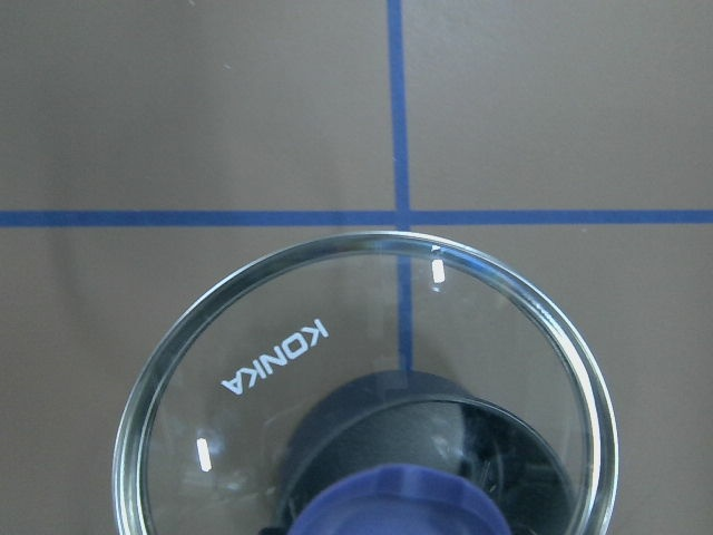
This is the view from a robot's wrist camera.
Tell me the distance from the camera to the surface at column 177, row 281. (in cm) Approx. 33.5 centimeters
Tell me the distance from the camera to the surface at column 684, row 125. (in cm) Approx. 37.9 centimeters
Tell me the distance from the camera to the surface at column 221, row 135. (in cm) Approx. 33.5 centimeters
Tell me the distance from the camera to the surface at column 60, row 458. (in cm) Approx. 33.0 centimeters
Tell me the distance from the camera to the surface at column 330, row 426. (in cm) Approx. 25.3 centimeters
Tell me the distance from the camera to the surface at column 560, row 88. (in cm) Approx. 36.5 centimeters
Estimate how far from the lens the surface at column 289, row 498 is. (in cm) Approx. 24.7 centimeters
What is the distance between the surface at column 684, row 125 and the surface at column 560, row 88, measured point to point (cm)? Approx. 10.1 centimeters
